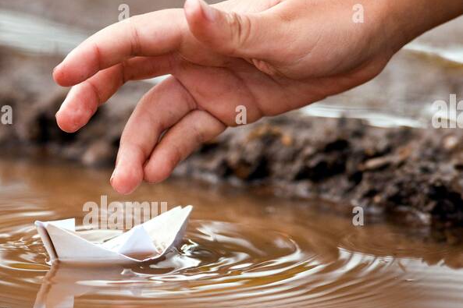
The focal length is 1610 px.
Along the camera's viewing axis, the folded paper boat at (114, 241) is 76 cm out.
